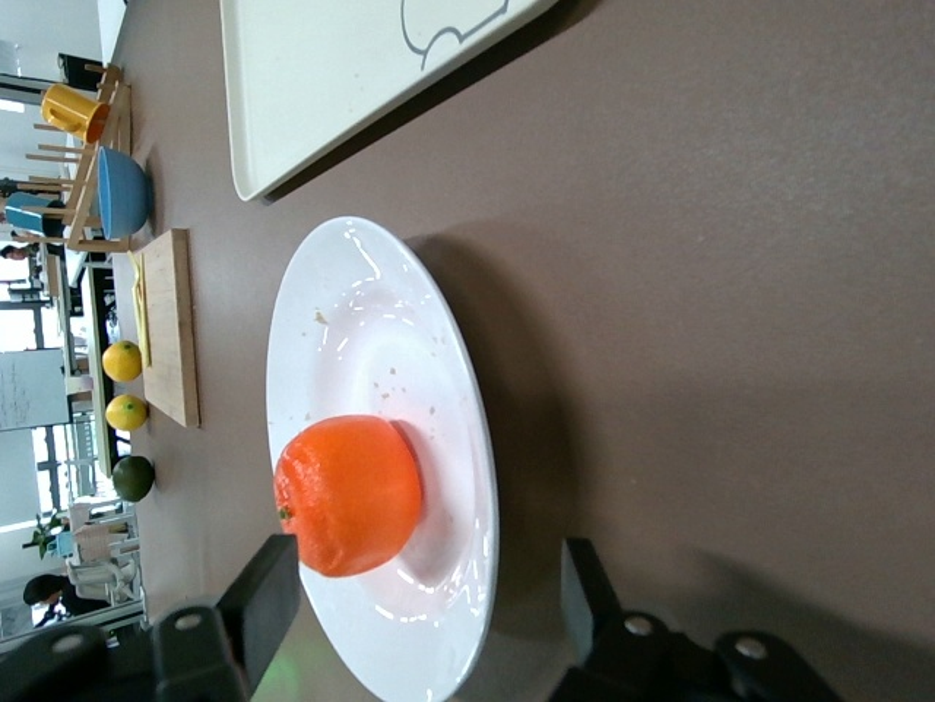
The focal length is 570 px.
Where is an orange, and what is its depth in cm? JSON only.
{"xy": [348, 489], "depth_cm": 25.0}
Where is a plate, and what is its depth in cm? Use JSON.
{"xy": [365, 337], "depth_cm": 30.5}
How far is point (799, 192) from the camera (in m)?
0.136
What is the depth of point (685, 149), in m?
0.159
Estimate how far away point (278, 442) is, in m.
0.359
